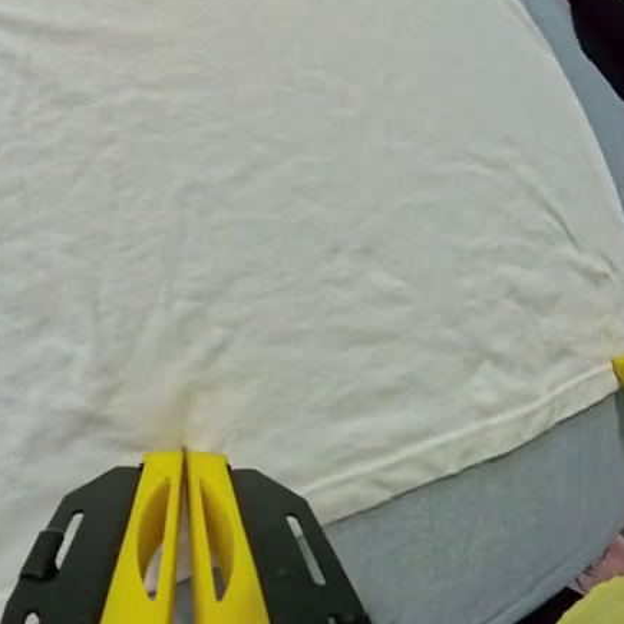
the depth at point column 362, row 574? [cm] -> 20.7 cm, roughly.
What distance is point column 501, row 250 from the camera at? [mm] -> Close to 287 mm.
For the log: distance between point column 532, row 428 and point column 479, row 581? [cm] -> Close to 11.7 cm.
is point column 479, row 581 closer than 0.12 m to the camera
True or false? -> False
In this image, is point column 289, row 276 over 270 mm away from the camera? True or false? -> False
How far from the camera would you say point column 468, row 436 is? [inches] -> Its depth is about 9.8 in.
